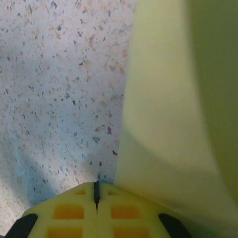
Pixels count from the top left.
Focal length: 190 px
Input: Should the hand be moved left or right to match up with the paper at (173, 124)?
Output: Right
